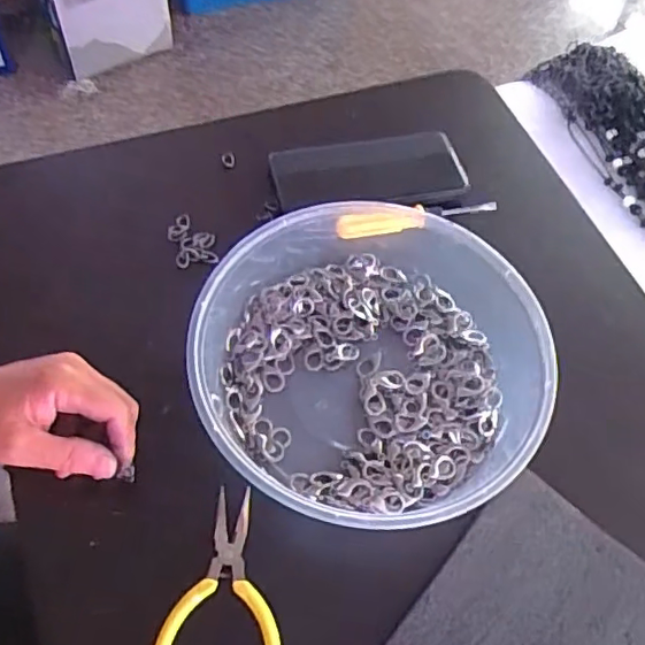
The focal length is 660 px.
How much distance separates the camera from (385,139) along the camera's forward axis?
59.4cm

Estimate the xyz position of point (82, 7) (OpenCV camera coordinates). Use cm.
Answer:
(-54.7, -71.7, 154.1)

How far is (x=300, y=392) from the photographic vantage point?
0.473m

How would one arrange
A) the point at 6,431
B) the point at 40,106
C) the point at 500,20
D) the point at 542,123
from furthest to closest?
1. the point at 500,20
2. the point at 40,106
3. the point at 542,123
4. the point at 6,431

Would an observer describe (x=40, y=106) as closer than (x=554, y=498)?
No

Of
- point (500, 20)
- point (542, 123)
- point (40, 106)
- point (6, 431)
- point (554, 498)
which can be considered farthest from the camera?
point (500, 20)

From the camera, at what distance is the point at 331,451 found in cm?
45.5

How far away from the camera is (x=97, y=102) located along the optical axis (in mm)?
1692

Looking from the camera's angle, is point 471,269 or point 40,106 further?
point 40,106

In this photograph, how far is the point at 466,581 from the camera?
404 mm

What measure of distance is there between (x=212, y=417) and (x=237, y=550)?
8.6 cm

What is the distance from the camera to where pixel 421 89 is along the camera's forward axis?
63.5cm

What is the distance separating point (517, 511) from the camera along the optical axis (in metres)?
0.424

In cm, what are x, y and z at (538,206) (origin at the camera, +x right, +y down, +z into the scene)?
(18.6, -10.0, 56.6)

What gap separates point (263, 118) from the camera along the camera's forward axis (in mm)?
610

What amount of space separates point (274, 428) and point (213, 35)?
1.639m

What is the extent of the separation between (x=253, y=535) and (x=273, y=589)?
0.122 ft

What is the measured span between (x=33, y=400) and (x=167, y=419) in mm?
89

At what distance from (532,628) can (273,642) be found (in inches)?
6.22

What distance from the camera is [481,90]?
2.123ft

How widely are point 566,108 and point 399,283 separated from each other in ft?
1.035

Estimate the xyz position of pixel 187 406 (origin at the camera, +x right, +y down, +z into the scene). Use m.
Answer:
(-0.094, 0.059, 0.462)

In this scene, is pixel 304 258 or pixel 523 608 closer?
pixel 523 608
